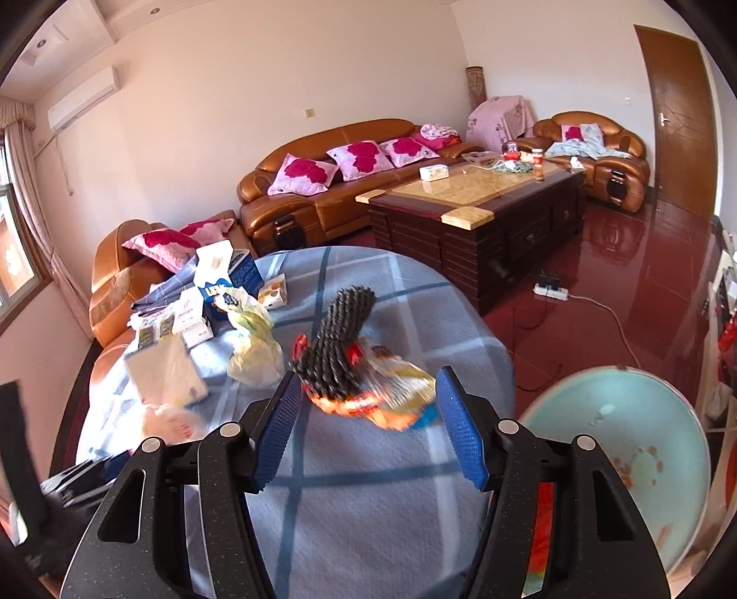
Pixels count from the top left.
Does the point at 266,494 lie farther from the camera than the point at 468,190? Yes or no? No
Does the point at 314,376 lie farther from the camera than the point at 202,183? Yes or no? No
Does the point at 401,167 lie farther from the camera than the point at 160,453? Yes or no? Yes
